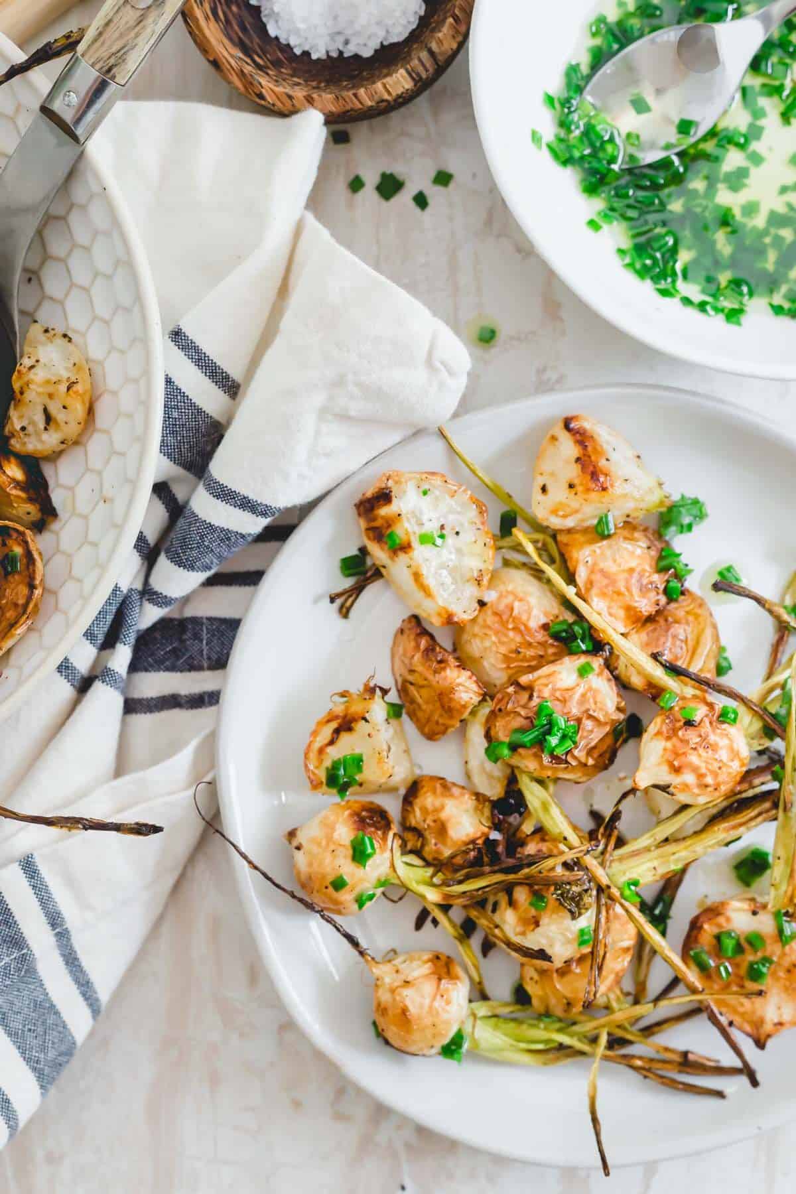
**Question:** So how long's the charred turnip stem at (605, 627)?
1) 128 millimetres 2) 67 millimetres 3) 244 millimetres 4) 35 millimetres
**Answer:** 2)

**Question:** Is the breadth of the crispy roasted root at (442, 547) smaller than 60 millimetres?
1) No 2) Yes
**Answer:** 2)

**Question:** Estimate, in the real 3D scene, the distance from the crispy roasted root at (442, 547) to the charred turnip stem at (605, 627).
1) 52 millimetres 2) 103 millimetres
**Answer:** 1)

